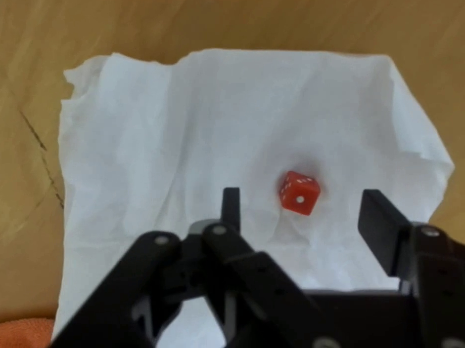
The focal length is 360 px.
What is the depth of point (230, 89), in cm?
16.7
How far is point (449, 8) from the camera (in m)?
0.158
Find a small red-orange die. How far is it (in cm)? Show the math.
Position in the image: (299, 193)
Opposite edges: (280, 187), (317, 199)
Apparent size = √((317 − 280)² + (199 − 187)²) = 39 px
True size ≈ 1.9 cm
Depth = focal length × true size ÷ apparent size = 360 × 1.9 ÷ 39 = 17.5 cm
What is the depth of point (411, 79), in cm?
17.0
